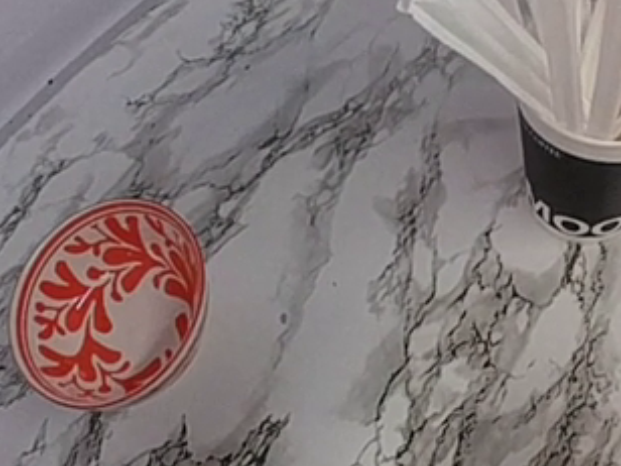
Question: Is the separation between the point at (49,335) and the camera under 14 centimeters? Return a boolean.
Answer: False

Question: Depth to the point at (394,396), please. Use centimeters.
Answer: The point at (394,396) sits about 33.5 centimeters away.

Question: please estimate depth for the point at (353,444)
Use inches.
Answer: 12.9 inches or so.

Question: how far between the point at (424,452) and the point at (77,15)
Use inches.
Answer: Roughly 17.2 inches.

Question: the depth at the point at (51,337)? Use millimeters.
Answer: The point at (51,337) sits about 357 millimeters away.

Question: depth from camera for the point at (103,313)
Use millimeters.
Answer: The camera is 380 millimeters from the point at (103,313).

